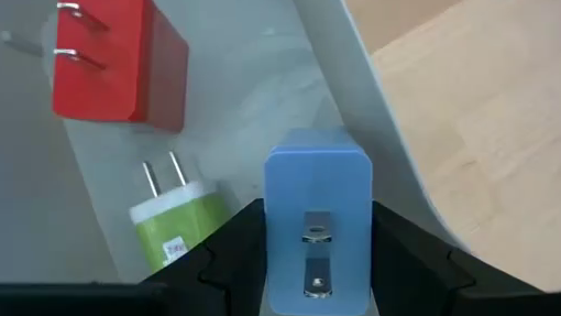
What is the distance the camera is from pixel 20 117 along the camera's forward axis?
0.147 metres

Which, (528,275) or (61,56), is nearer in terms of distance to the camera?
(61,56)

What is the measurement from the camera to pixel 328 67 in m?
0.154

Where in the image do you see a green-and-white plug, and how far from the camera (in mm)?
(178, 226), 133 mm

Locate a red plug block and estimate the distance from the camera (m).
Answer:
(114,53), 0.111 m

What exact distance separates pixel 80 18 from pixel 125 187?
84mm

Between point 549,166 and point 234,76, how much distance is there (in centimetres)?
15.3

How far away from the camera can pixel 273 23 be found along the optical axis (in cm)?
16.9

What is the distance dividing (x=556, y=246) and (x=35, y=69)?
256mm

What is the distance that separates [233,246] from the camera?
0.074 meters

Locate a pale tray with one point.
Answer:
(366, 73)

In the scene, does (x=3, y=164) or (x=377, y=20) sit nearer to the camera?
(x=3, y=164)

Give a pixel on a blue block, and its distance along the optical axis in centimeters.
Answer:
(317, 189), 8.8 centimeters

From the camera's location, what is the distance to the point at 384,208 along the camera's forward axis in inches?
3.87

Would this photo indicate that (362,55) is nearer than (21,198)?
Yes

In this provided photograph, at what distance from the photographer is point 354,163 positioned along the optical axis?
3.38 inches

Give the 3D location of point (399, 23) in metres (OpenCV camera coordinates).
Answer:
(0.057, -0.064, 0.169)

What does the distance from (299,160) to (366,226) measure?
0.077ft

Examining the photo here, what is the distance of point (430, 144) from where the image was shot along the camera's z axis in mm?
166

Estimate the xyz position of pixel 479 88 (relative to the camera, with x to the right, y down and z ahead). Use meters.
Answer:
(0.094, -0.033, 0.167)

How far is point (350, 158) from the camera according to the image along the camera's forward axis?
8.6cm
